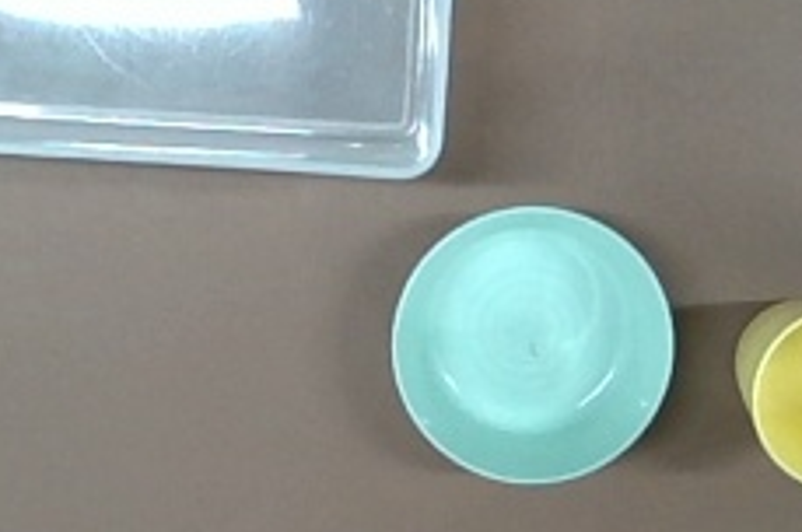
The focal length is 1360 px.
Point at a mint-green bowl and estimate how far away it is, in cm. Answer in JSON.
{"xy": [530, 316], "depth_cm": 61.6}
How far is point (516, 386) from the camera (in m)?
0.62
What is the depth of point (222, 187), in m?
0.61
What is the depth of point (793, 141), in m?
0.60
